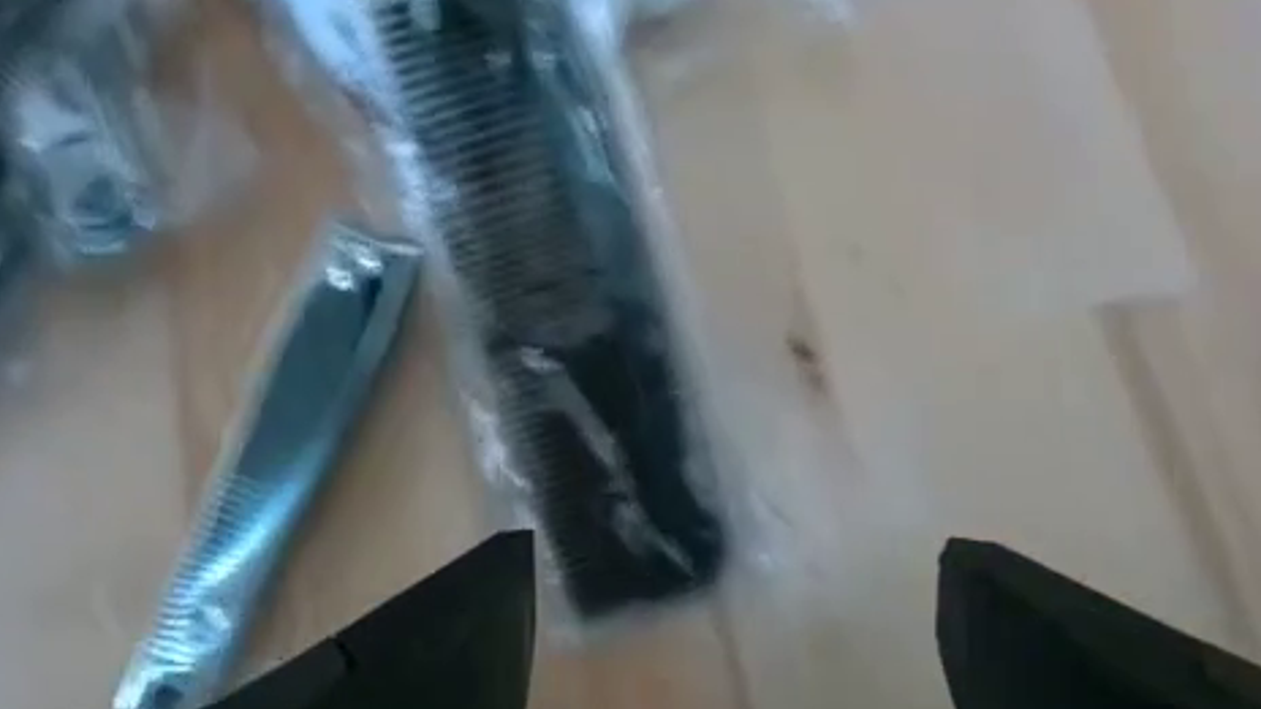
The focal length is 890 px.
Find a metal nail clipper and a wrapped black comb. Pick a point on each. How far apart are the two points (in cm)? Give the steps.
Metal nail clipper: at (267, 476), depth ≈ 13.3 cm
Wrapped black comb: at (547, 330), depth ≈ 14.0 cm
Gap across the image ≈ 4.7 cm
Depth gap = 14.0 − 13.3 = 0.7 cm
Total distance = √(gap across the image² + depth gap²) = √(4.7² + 0.7²) = 4.8 cm
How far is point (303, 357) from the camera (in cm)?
13.9
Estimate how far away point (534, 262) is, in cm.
14.0
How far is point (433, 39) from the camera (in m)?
0.139
